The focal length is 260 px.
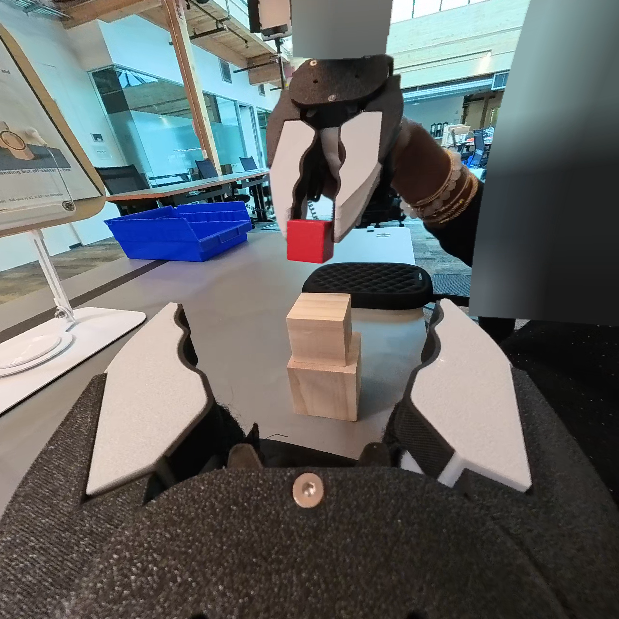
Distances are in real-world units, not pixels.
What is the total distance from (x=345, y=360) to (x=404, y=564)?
0.457 feet

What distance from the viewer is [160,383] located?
0.078 metres

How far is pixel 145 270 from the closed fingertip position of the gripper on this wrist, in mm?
594

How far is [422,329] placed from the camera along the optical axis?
0.965 feet

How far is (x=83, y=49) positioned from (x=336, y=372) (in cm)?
661.2

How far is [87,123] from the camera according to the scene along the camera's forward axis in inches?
167.28

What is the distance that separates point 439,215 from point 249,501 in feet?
1.065

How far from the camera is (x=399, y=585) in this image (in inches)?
1.54

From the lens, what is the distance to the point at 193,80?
12.366 ft

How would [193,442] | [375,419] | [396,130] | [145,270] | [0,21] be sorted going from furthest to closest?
[0,21] → [145,270] → [375,419] → [396,130] → [193,442]

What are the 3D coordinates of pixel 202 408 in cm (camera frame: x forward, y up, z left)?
(7.0, -2.7, 2.9)

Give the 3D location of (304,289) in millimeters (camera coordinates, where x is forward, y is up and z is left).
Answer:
(384, 29, 8)

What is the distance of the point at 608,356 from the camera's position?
188mm

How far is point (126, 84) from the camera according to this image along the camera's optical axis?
434.1cm

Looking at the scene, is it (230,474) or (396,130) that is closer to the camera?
(230,474)

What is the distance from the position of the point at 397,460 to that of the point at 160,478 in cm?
15.8

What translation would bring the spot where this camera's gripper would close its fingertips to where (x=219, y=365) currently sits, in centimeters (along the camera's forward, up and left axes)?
(13.2, -6.8, 9.6)

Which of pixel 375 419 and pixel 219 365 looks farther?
pixel 219 365

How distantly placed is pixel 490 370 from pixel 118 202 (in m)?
3.119

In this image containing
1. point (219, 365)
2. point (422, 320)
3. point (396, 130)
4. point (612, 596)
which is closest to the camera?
point (612, 596)

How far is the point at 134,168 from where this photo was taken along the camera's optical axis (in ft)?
9.082

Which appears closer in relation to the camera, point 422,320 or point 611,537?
point 611,537

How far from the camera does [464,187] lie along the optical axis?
0.905 ft

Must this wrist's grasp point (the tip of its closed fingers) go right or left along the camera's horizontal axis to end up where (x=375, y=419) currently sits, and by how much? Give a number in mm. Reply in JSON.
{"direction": "right", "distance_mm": 51}

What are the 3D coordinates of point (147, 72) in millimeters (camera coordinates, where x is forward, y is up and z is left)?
(4543, 4148, 2840)

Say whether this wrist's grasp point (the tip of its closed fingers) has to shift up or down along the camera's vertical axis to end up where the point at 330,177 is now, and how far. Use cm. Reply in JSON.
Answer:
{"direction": "up", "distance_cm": 10.8}

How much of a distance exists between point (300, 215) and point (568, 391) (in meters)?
0.239
